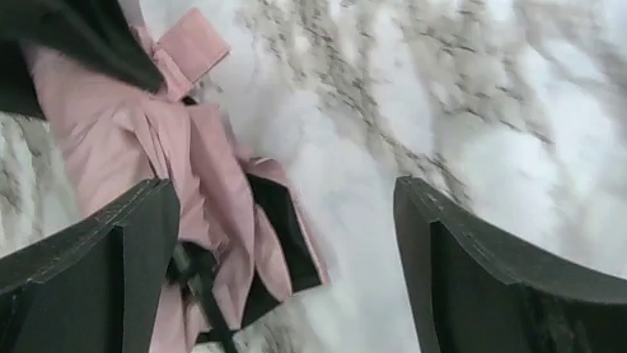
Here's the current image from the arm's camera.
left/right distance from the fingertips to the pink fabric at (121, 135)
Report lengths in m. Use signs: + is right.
-0.071
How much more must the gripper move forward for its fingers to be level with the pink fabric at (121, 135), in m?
0.052
